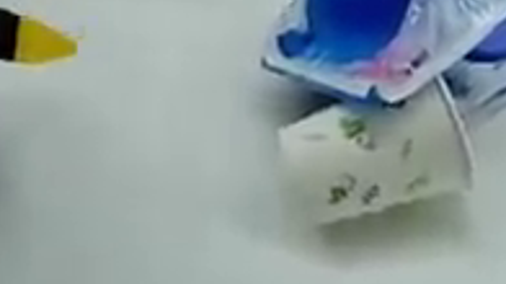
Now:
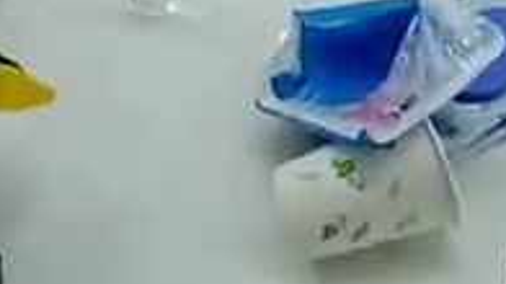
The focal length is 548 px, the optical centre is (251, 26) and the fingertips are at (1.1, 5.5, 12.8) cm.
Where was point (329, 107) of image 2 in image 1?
[336, 65]
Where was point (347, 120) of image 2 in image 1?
[355, 77]
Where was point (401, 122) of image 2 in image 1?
[412, 80]
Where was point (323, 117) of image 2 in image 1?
[331, 75]
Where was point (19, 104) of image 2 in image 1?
[44, 56]
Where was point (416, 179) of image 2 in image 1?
[428, 140]
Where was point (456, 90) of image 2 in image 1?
[468, 47]
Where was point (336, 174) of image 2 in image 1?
[345, 134]
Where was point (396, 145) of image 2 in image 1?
[406, 104]
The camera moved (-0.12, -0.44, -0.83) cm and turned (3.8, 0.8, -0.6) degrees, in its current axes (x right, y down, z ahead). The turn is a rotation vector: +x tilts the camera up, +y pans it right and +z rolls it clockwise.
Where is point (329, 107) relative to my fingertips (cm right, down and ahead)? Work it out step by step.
Match in image 1: (336, 65)
Lens distortion: small
With the camera's turn undone = (336, 65) rotated by (-3.8, -0.8, 0.6) degrees = (328, 102)
Parallax in y = 102 - 107 = -5 px, too small to triangulate
Depth ~ 28.8 cm
Right of the camera = (x - centre x) * depth / focal length = (329 - 251) * 28.8 / 548 = 4.1 cm
Down from the camera = (y - centre y) * depth / focal length = (107 - 26) * 28.8 / 548 = 4.3 cm
Offset = (right, down, depth) - fingertips = (4.1, 4.3, 28.8) - (1.1, 5.5, 12.8) = (3.0, -1.2, 16.0) cm
If I closed now, would that point be between the fingertips? no
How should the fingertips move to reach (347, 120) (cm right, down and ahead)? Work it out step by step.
Match in image 1: (355, 77)
Lens distortion: small
With the camera's turn undone = (355, 77) rotated by (-3.8, -0.8, 0.6) degrees = (347, 115)
Parallax in y = 115 - 120 = -5 px, too small to triangulate
Depth ~ 26.0 cm
Right of the camera = (x - centre x) * depth / focal length = (347 - 251) * 26.0 / 548 = 4.6 cm
Down from the camera = (y - centre y) * depth / focal length = (120 - 26) * 26.0 / 548 = 4.5 cm
Offset = (right, down, depth) - fingertips = (4.6, 4.5, 26.0) - (1.1, 5.5, 12.8) = (3.5, -1.0, 13.2) cm
If I closed now, would that point be between the fingertips? no
